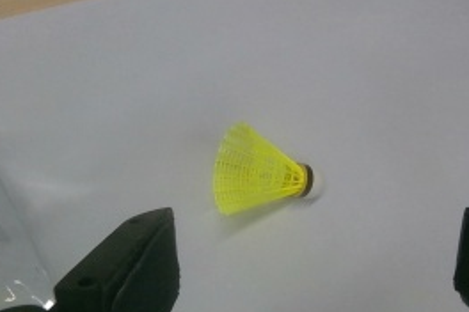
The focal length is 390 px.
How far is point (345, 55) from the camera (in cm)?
37.6
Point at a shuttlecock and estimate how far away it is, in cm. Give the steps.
Location: (258, 171)
Edges: (248, 124), (267, 203)
Apparent size = sqrt((267 - 248)**2 + (203 - 124)**2) = 81 px
Actual size ~ 5.7 cm
Distance from the camera = focal length * actual size / apparent size = 390 * 5.7 / 81 = 27.4 cm
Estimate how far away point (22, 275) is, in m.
0.23
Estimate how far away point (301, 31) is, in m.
0.37
